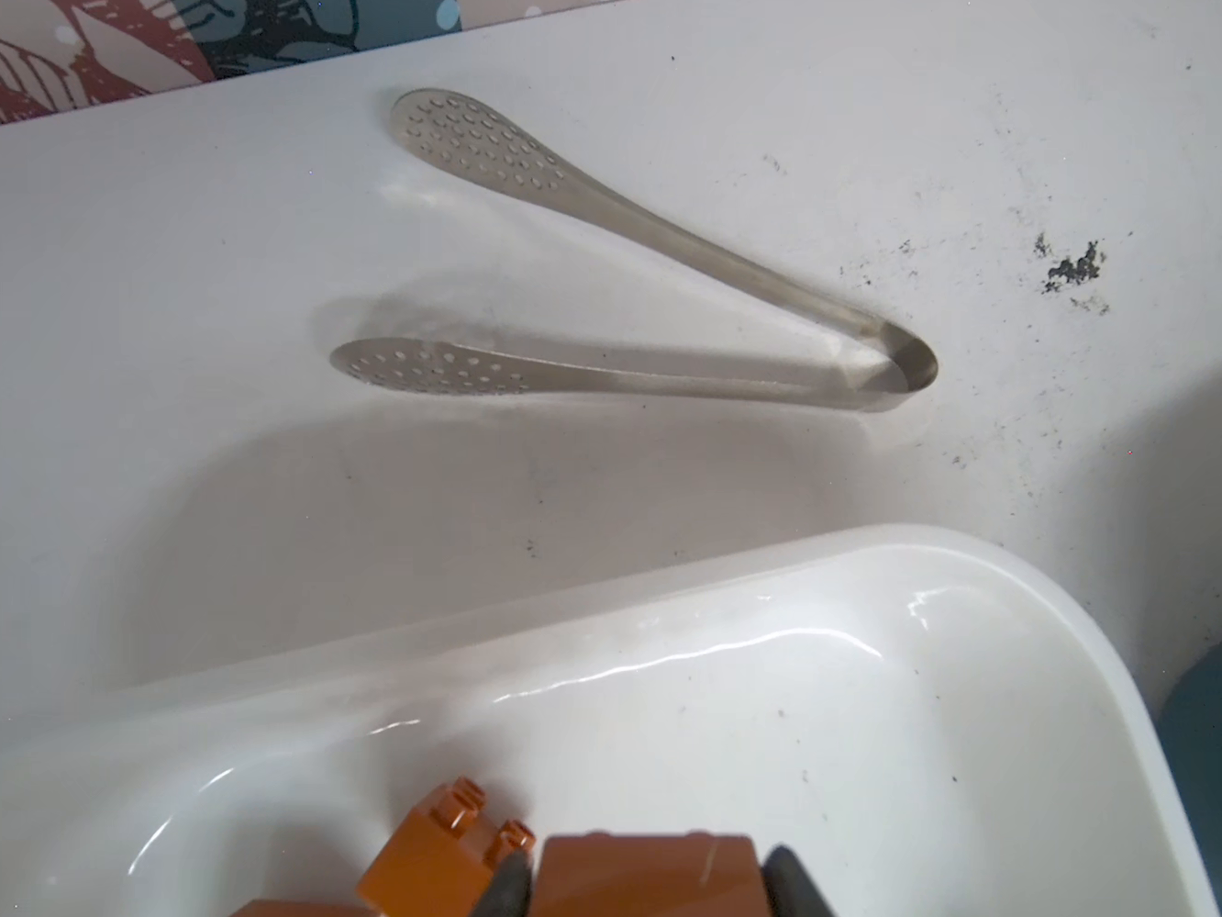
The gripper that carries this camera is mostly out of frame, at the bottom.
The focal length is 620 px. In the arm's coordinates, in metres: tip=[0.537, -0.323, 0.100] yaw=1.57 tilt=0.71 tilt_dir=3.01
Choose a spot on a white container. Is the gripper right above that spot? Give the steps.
White container: at (864, 697)
Going straight down, the gripper lands at: (638, 883)
Error right in the picture ≈ 0.075 m
Error up in the picture ≈ 0.024 m
Picture right, in the arm's axes = (cos(yaw), sin(yaw)) = (cos(1.57), sin(1.57)) = (0.001, 1.000)
Picture up, in the arm's axes = (-sin(yaw), cos(yaw)) = (-1.000, 0.001)
Move = error right · picture right + error up · picture up = 0.075 · (0.001, 1.000) + 0.024 · (-1.000, 0.001) = (-0.024, 0.075) m
Goal = tip + move = (0.537, -0.323) + (-0.024, 0.075) = (0.513, -0.248) m
Distance to move = √((-0.024)² + 0.075²) = 0.079 m
Lined up (within 0.02 m)? 0.079 ≥ 0.02, so no
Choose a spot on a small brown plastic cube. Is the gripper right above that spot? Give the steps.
Small brown plastic cube: at (430, 873)
Going straight down, the gripper lands at: (638, 883)
Error right in the picture ≈ -0.039 m
Error up in the picture ≈ -0.009 m
Picture right, in the arm's axes = (cos(yaw), sin(yaw)) = (cos(1.57), sin(1.57)) = (0.001, 1.000)
Picture up, in the arm's axes = (-sin(yaw), cos(yaw)) = (-1.000, 0.001)
Move = error right · picture right + error up · picture up = -0.039 · (0.001, 1.000) + (-0.009) · (-1.000, 0.001) = (0.009, -0.039) m
Goal = tip + move = (0.537, -0.323) + (0.009, -0.039) = (0.546, -0.362) m
Distance to move = √(0.009² + (-0.039)²) = 0.040 m
Lined up (within 0.02 m)? 0.040 ≥ 0.02, so no
